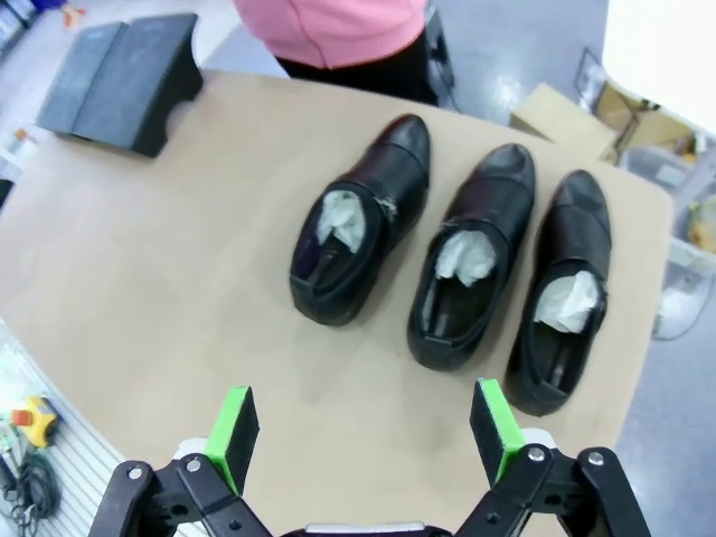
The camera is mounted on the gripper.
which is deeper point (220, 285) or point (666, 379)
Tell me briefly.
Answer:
Probably point (666, 379).
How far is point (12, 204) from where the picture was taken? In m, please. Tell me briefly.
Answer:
That's 0.678 meters.
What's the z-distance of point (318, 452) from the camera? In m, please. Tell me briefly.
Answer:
It's 0.397 meters away.
